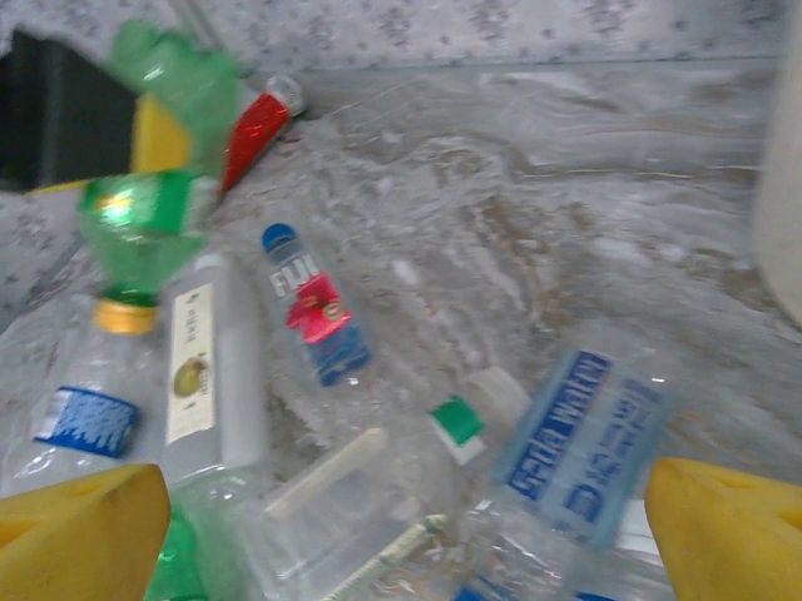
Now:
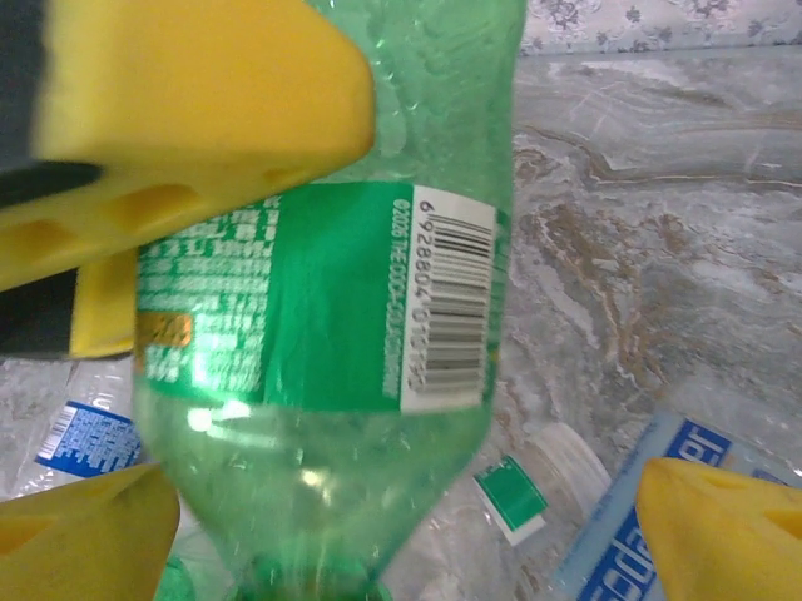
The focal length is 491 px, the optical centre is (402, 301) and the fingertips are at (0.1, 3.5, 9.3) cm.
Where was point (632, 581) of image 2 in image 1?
[542, 464]
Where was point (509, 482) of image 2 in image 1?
[456, 413]
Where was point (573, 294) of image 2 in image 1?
[504, 269]
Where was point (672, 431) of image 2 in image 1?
[572, 360]
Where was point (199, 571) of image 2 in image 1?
[197, 521]
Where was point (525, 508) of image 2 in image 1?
[469, 430]
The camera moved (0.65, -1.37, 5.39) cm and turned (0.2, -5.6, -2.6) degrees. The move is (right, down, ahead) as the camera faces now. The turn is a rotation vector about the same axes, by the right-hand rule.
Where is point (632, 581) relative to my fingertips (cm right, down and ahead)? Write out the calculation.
Same point in image 1: (542, 464)
Lens distortion: small
Without the rotation = (542, 464) rotated by (-0.2, 5.6, 2.6) degrees = (588, 479)
Parallax in y = 479 - 581 = -102 px
Pixels from centre = 479 - 301 = 178 px
Depth = (focal length × move down - pixels from centre × move ahead) / parallax = (491 × (-1.37) - 178 × 5.39) / (-102) = (-672.67 - 959.42) / (-102) = -1632.09 / (-102) = 16.0 cm
Right of the camera ≈ 7.6 cm
Down from the camera ≈ 9.3 cm
Offset = (right, down, depth) - fingertips = (7.6, 9.3, 16.0) - (0.1, 3.5, 9.3) = (7.5, 5.8, 6.7) cm
Is that point where the fingertips would close? no
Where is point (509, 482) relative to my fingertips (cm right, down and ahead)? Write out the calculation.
Same point in image 1: (456, 413)
Lens distortion: small
Without the rotation = (456, 413) rotated by (-0.2, 5.6, 2.6) degrees = (500, 420)
Parallax in y = 420 - 482 = -62 px
Pixels from centre = 420 - 301 = 119 px
Depth = (focal length × move down - pixels from centre × move ahead) / parallax = (491 × (-1.37) - 119 × 5.39) / (-62) = (-672.67 - 641.41) / (-62) = -1314.08 / (-62) = 21.2 cm
Right of the camera = (x - centre x) × depth / focal length = (509 - 402) × 21.2 / 491 = 4.6 cm
Down from the camera = (y - centre y) × depth / focal length = (482 - 301) × 21.2 / 491 = 7.8 cm
Offset = (right, down, depth) - fingertips = (4.6, 7.8, 21.2) - (0.1, 3.5, 9.3) = (4.5, 4.3, 11.9) cm
Is that point where the fingertips would close? no
